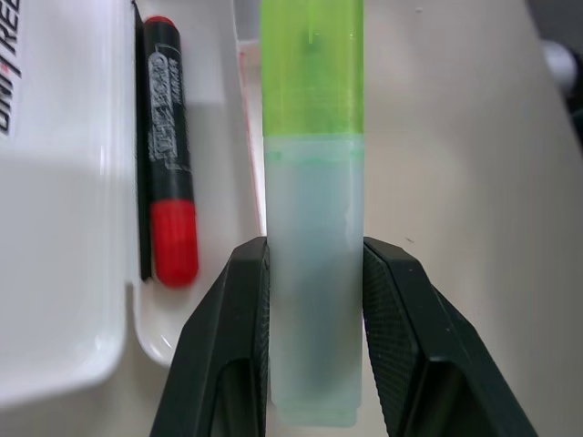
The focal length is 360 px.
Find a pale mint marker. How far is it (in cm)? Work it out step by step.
Pixel: (311, 36)
Opposite edges: (267, 213), (362, 213)
Size in pixels = 362 − 267 = 95 px
Actual size ≈ 2.5 cm
Distance from the camera = focal length × actual size ÷ size in pixels = 360 × 2.5 ÷ 95 = 9.5 cm
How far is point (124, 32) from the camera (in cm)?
16.1
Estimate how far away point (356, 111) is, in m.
0.09
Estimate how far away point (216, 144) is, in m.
0.16
